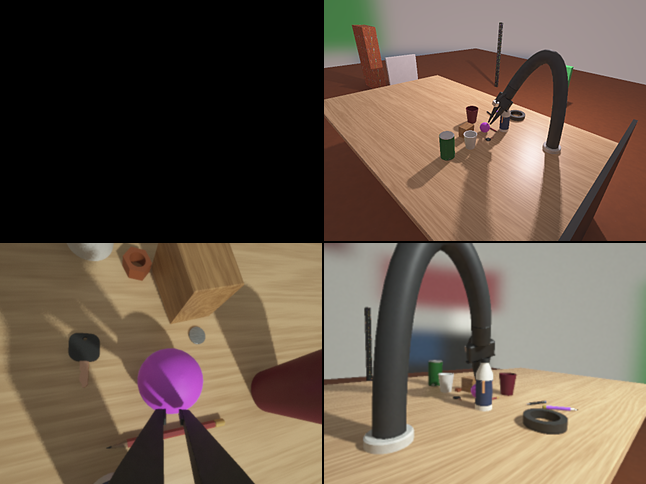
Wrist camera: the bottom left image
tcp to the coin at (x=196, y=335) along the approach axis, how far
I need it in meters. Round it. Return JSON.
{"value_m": 0.08}

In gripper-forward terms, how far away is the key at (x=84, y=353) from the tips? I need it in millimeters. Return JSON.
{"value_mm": 42}

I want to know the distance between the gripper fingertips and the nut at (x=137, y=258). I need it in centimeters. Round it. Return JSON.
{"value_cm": 17}

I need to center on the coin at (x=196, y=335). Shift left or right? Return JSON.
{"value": "right"}

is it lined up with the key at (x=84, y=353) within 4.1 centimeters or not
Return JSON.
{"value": false}

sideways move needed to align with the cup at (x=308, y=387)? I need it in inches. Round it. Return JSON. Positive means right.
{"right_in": 4}

